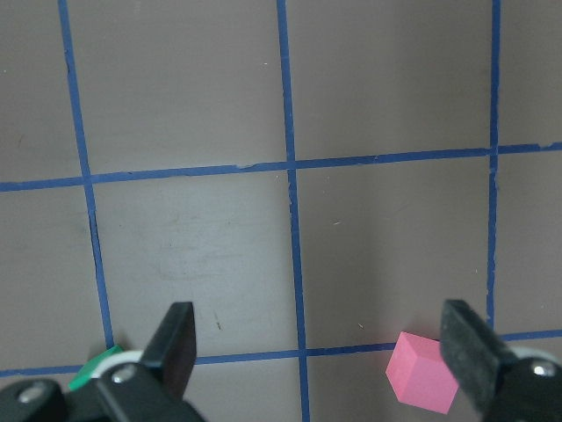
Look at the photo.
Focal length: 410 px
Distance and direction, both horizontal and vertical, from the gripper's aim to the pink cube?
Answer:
Right: 12.8 cm, down: 20.2 cm.
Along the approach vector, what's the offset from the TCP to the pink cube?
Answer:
Approx. 26.5 cm.
